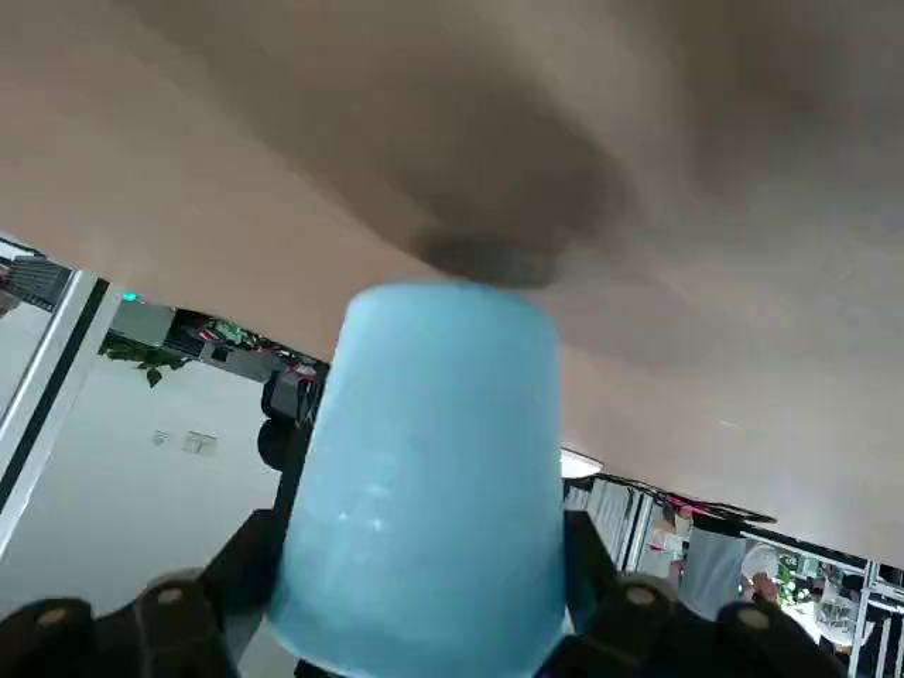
Is the blue cup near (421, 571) positioned less than 5 inches from the arm's fingertips? Reply YES or NO.
=> YES
